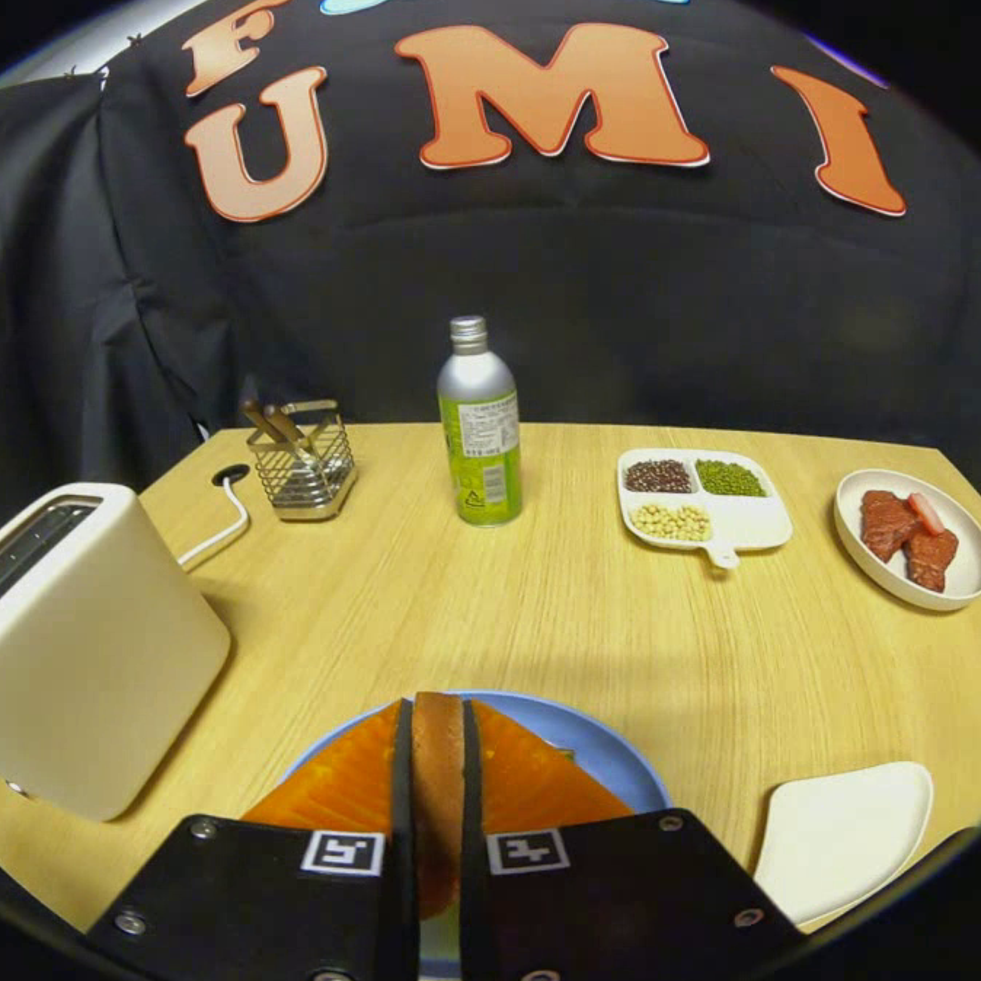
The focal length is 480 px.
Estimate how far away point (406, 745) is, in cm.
11.4
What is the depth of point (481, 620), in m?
0.330
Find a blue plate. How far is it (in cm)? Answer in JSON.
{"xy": [564, 728], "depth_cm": 21.7}
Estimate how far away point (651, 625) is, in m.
0.300
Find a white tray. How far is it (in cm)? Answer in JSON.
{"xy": [751, 524], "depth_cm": 35.2}
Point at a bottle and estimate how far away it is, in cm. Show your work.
Pixel: (479, 415)
Opposite edges: (442, 424), (519, 416)
Size in the image = √((519 - 442)² + (424 - 416)²) = 77 px
Actual size ≈ 6.2 cm
Distance from the camera = focal length × actual size / size in the image = 480 × 6.2 / 77 = 38.6 cm
